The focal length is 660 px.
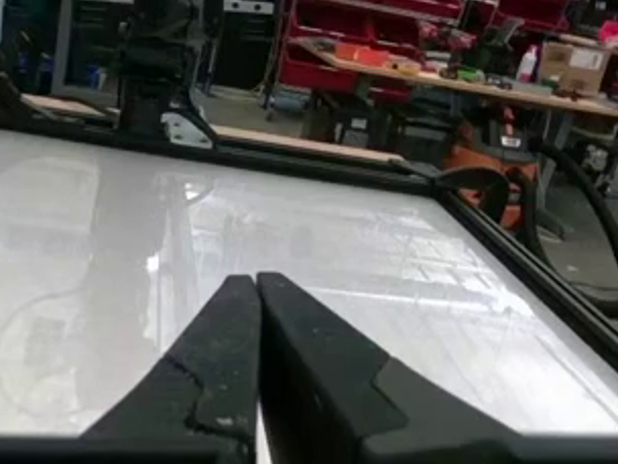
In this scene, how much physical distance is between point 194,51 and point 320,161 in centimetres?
20.9

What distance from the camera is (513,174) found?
10.655ft

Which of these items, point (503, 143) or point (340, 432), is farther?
point (503, 143)

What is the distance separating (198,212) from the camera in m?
0.604

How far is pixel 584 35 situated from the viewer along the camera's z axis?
404.2cm

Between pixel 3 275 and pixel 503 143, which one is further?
pixel 503 143

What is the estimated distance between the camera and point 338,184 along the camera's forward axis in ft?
2.566

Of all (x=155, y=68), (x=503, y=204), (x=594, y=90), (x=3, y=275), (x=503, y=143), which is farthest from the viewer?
(x=594, y=90)

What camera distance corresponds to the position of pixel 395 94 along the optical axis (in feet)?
10.934

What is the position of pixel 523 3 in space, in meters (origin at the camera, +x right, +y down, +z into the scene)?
(1.269, -1.388, 4.165)

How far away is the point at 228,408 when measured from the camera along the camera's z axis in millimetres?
63

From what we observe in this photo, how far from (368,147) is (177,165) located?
2.448m

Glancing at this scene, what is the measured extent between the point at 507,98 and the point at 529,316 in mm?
2827

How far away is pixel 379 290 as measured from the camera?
55.7cm

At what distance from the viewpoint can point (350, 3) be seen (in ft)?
12.576

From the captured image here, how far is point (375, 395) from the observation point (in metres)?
0.068

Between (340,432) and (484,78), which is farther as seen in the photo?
(484,78)

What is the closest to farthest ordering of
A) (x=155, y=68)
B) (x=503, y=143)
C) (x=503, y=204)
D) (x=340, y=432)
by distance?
(x=340, y=432), (x=155, y=68), (x=503, y=204), (x=503, y=143)

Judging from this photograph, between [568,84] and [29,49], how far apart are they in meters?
2.688

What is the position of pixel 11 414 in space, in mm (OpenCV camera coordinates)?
(-148, 91, 311)

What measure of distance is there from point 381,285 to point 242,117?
3311mm

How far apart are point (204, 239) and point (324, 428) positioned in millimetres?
495

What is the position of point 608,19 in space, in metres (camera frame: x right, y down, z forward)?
(1.686, -1.226, 4.040)
